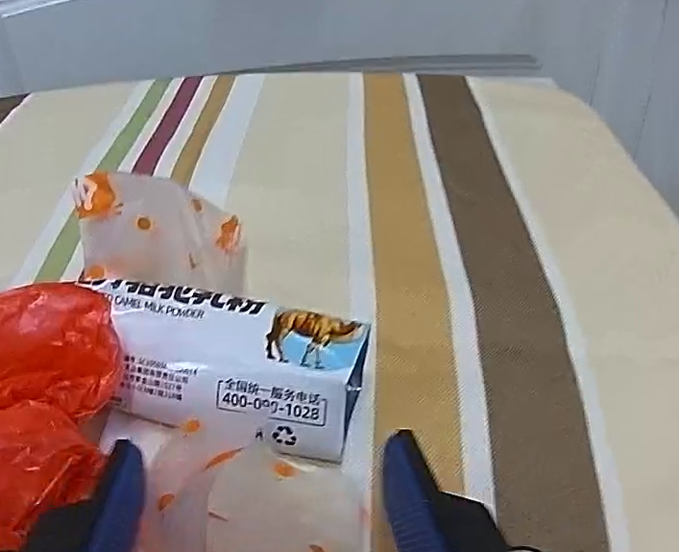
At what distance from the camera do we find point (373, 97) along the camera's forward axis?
1.022 ft

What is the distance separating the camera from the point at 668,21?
53.5 centimetres

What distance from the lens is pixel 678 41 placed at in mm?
527

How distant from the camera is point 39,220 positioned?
23.5cm

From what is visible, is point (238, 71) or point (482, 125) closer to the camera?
point (482, 125)

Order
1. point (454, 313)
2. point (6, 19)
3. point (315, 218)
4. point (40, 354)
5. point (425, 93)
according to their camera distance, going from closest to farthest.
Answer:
1. point (40, 354)
2. point (454, 313)
3. point (315, 218)
4. point (425, 93)
5. point (6, 19)

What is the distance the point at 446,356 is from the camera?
175 millimetres

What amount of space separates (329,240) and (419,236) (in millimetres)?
33

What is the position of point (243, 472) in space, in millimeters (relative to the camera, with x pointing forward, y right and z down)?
(107, -18, 37)

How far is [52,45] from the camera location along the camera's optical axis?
1.749 feet

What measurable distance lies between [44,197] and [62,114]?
9.8 cm

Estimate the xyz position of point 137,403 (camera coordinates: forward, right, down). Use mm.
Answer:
(147, -53, 34)

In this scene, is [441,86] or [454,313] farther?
[441,86]

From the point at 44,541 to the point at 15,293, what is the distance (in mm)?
68

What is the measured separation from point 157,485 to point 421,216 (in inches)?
5.98

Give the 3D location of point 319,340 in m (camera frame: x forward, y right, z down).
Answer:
(0.144, -0.005, 0.016)

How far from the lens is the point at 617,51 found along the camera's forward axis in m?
0.632

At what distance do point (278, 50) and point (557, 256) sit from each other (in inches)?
18.02

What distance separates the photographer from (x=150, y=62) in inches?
22.27

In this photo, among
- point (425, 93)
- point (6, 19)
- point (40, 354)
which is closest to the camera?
point (40, 354)

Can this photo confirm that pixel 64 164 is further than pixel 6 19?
No

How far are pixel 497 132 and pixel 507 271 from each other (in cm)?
10.7

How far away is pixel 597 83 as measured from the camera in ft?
2.203
